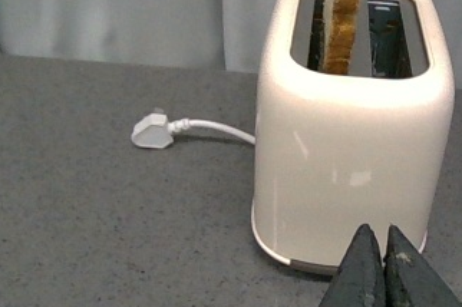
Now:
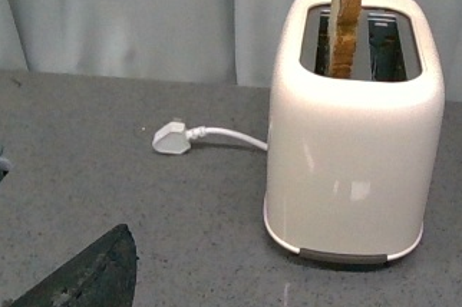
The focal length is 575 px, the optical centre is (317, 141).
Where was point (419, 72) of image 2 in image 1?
[426, 66]
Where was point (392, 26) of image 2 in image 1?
[395, 10]
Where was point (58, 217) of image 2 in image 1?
[25, 220]
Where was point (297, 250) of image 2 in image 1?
[288, 261]
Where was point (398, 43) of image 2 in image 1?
[401, 30]
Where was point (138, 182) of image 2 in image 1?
[115, 181]
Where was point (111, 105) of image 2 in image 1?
[88, 93]
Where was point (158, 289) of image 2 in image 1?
[133, 304]
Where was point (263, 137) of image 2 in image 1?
[252, 130]
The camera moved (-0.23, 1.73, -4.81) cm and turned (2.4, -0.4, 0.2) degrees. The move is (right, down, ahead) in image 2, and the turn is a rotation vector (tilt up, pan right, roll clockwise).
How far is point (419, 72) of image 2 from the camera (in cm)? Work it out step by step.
Match in image 1: (426, 66)
Lens distortion: small
With the camera's turn undone = (426, 66) rotated by (-2.4, 0.4, -0.2) degrees = (429, 90)
Parallax in y = 90 - 72 = 18 px
Pixels from centre = 90 - 141 = -51 px
Depth = (focal length * move down - pixels from centre * move ahead) / parallax = (575 * 1.73 - (-51) * (-4.81)) / 18 = (994.75 - 245.31) / 18 = 749.44 / 18 = 41.6 cm
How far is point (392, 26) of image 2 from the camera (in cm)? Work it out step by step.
Match in image 1: (395, 10)
Lens distortion: small
With the camera's turn undone = (395, 10) rotated by (-2.4, 0.4, -0.2) degrees = (398, 35)
Parallax in y = 35 - 26 = 9 px, too small to triangulate
Depth by eye: about 50.3 cm
